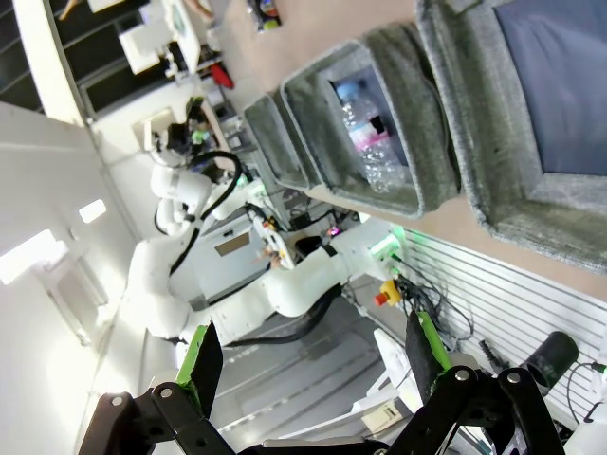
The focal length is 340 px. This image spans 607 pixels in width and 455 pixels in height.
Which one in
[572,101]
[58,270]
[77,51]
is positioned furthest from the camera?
[77,51]

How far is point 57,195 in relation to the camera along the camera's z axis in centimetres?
313.0

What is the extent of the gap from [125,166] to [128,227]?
3.636 ft

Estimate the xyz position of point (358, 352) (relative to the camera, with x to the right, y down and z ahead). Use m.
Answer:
(0.694, 1.399, 4.011)

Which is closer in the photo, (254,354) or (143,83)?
(254,354)

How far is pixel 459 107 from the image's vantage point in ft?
0.85

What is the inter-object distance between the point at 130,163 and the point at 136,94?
1.21 meters

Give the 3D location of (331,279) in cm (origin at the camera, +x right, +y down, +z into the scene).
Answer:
(8.0, 11.4, 92.6)

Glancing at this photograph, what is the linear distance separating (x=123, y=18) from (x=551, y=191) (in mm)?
6148

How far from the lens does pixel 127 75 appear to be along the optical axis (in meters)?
4.85

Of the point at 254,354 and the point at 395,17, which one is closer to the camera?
the point at 395,17

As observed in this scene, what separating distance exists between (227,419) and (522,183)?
13.694 ft

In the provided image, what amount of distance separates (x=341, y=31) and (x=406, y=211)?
0.944ft

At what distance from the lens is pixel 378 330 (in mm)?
1184

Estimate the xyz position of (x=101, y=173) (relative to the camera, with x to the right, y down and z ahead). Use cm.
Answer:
(-339.1, -106.8, 514.3)

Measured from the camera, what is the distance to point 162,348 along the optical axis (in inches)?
153.94

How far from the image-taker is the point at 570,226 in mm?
223

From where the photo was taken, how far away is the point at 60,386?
173.2 cm

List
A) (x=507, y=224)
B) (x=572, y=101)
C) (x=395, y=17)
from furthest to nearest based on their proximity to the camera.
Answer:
(x=395, y=17)
(x=507, y=224)
(x=572, y=101)

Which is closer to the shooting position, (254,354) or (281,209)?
(281,209)

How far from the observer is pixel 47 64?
3927 mm

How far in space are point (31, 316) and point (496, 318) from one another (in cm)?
259.1

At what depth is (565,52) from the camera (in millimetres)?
181
